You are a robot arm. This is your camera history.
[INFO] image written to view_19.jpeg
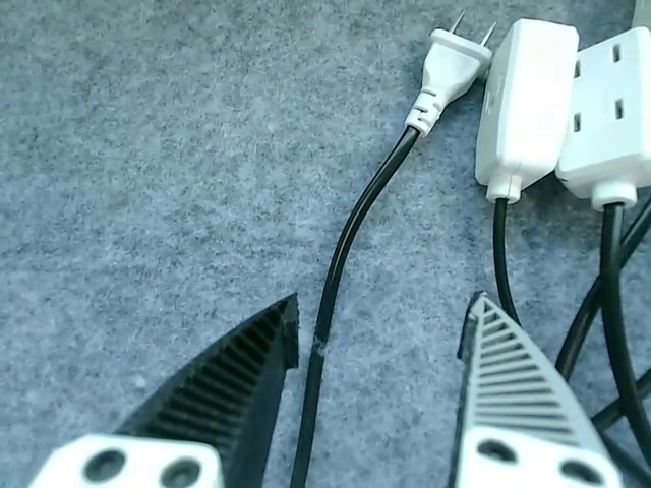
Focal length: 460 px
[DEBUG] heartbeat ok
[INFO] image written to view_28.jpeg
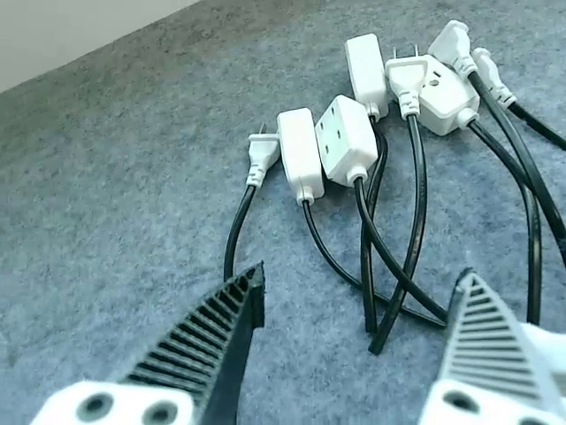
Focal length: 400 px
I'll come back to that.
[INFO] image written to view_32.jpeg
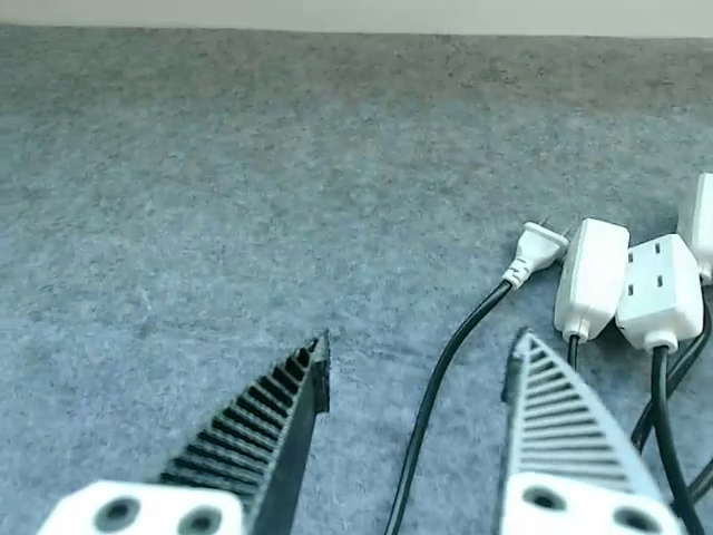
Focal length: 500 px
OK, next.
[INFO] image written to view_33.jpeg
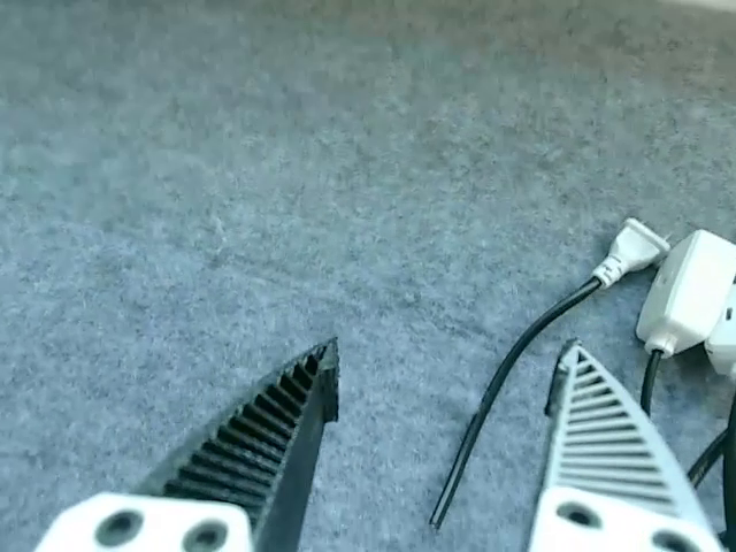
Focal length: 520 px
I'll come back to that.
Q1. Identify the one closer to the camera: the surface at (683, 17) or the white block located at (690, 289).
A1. The white block located at (690, 289).

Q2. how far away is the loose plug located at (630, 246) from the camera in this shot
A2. 23.8 cm.

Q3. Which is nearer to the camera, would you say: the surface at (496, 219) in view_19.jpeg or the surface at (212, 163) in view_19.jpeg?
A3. The surface at (496, 219) in view_19.jpeg.

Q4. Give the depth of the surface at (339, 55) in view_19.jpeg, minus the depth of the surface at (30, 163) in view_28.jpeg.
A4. -13.1 cm.

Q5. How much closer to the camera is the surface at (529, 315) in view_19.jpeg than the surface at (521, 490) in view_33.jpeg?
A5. 4.7 cm.

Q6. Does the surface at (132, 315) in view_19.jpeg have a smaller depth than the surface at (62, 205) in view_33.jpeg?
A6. Yep.

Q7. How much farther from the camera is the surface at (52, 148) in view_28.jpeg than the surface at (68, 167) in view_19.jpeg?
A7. 13.3 cm.

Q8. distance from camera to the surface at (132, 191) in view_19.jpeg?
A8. 17.0 cm.

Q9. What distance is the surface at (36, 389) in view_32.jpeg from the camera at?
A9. 22.3 cm.

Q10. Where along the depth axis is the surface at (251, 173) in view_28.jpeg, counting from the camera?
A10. 23.8 cm.

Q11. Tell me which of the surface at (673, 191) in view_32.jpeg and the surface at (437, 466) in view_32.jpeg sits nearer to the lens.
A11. The surface at (437, 466) in view_32.jpeg.

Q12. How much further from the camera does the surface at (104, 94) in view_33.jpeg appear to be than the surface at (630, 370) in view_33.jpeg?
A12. 7.6 cm.

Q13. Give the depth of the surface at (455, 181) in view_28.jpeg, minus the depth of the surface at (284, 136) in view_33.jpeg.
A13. -6.6 cm.

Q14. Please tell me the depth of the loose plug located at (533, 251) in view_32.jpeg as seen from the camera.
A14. 24.5 cm.

